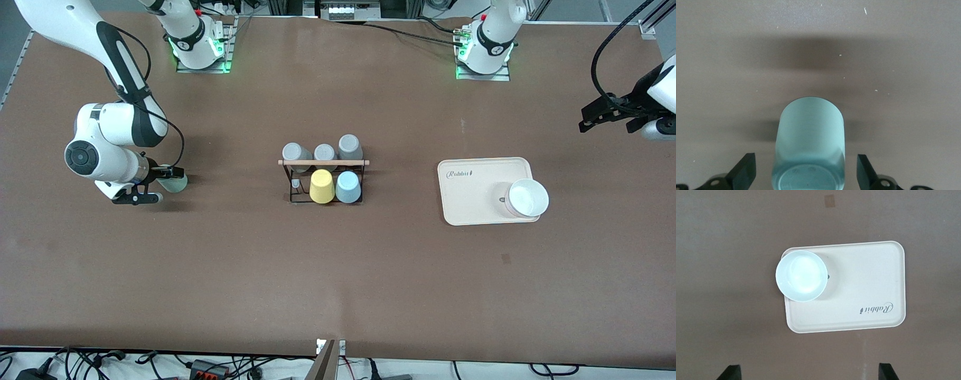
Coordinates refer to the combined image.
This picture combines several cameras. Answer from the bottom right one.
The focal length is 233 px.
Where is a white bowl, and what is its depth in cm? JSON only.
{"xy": [802, 275], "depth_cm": 57.1}
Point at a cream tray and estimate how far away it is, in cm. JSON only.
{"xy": [871, 285], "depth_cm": 59.2}
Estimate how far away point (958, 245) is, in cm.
58.0
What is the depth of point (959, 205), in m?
0.566
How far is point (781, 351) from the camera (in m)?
0.617
